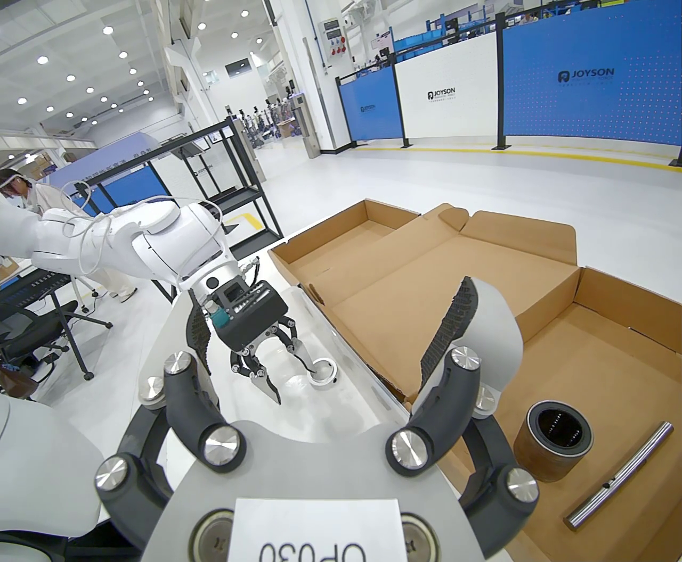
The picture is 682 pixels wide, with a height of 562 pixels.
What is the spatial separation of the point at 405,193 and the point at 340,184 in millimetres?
1021

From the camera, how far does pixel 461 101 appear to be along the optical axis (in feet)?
9.309

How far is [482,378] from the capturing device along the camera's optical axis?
7.9 centimetres

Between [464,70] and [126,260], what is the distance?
3.661 m

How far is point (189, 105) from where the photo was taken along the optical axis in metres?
5.012

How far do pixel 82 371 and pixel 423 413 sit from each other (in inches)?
105.07

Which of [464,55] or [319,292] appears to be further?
[464,55]

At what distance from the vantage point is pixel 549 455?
200 millimetres

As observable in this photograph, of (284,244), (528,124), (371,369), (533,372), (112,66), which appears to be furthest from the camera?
(112,66)

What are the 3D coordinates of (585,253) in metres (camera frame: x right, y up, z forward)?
(1.388, 0.117, 1.251)

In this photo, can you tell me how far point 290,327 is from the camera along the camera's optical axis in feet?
1.126

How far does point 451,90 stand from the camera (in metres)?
2.863

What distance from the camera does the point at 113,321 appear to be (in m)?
2.356

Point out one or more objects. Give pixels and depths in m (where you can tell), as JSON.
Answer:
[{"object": "small silver ring", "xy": [322, 371]}, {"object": "steel rod", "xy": [619, 474]}, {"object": "brown cylindrical bushing", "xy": [556, 434], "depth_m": 0.221}]

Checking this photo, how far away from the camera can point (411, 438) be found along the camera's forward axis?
0.198 ft

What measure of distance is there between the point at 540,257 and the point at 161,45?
22.614 feet

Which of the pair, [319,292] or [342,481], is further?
[319,292]

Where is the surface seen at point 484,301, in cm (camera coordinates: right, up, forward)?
(5.3, -0.9, 8.4)
